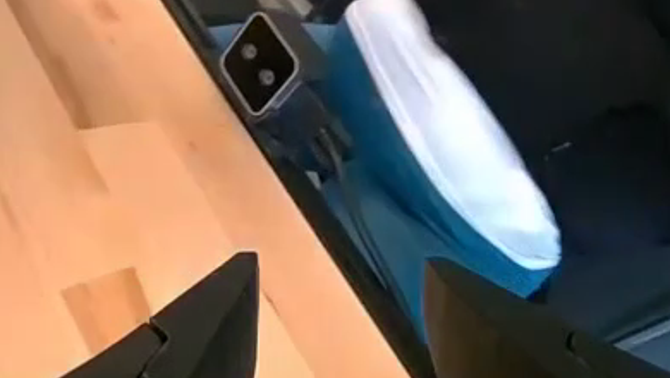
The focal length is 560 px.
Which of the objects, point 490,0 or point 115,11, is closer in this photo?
point 115,11

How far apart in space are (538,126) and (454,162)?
0.090 m

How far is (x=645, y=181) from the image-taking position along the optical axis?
0.618 metres

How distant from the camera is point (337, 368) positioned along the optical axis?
0.833 feet

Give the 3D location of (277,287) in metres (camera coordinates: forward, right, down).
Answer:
(0.261, -0.028, 0.046)

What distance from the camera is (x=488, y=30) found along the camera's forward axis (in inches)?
23.09

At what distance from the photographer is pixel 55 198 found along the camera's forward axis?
21.8 centimetres

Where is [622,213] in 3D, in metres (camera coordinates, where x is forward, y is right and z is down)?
(0.635, 0.314, 0.028)

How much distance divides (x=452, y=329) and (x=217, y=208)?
191 mm

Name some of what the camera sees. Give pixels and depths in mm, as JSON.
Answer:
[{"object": "seated person", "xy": [545, 81], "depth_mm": 574}]

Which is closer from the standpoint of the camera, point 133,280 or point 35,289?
point 35,289

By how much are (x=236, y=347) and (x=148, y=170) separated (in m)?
0.192

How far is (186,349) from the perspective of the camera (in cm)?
6.6

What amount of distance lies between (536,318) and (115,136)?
0.734 feet

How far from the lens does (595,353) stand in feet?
0.232

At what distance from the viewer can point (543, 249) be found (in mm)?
593

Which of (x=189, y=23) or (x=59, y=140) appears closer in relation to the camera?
(x=59, y=140)

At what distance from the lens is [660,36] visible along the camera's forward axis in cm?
58.0
